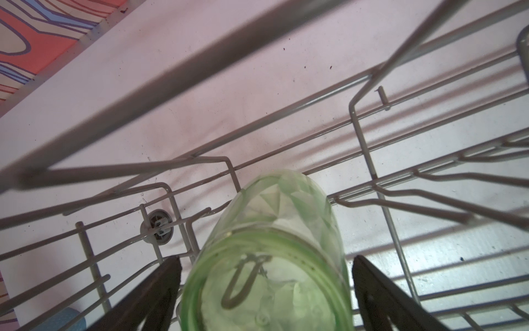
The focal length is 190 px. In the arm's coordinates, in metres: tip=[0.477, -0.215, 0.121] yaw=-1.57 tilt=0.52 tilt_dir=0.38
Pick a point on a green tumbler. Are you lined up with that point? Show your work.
Green tumbler: at (267, 237)
Spot straight below the gripper: (264, 269)
Offset right in the image ≈ 0.007 m
Offset up in the image ≈ 0.026 m
Image right, in the arm's axes = (cos(yaw), sin(yaw)) = (cos(-1.57), sin(-1.57)) = (0.001, -1.000)
Image up, in the arm's axes = (-sin(yaw), cos(yaw)) = (1.000, 0.001)
Move = offset right · image right + offset up · image up = 0.007 · (0.001, -1.000) + 0.026 · (1.000, 0.001) = (0.026, -0.007) m
Target = tip + move = (0.477, -0.215) + (0.026, -0.007) = (0.503, -0.222) m
Length of the move = √(0.026² + (-0.007)²) = 0.027 m
Lined up (within 0.02 m)? 0.027 ≥ 0.02, so no
